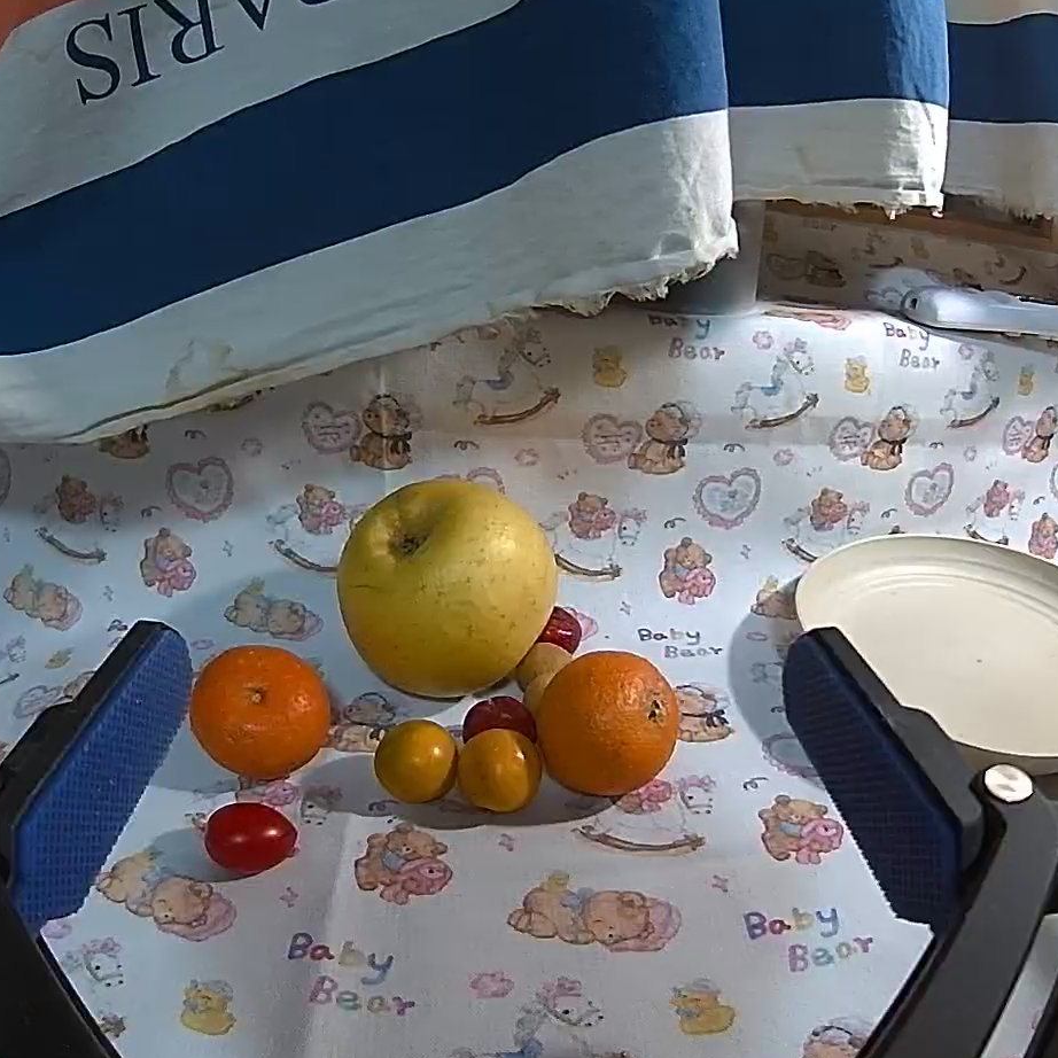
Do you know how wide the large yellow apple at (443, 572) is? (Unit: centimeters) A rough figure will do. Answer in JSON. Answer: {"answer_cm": 8}
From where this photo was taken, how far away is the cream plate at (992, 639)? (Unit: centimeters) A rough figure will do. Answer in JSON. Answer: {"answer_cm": 27}
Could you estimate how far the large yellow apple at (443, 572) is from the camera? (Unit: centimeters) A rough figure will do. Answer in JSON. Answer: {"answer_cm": 24}
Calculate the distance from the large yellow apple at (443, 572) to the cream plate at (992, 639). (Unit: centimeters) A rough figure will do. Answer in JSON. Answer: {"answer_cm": 27}
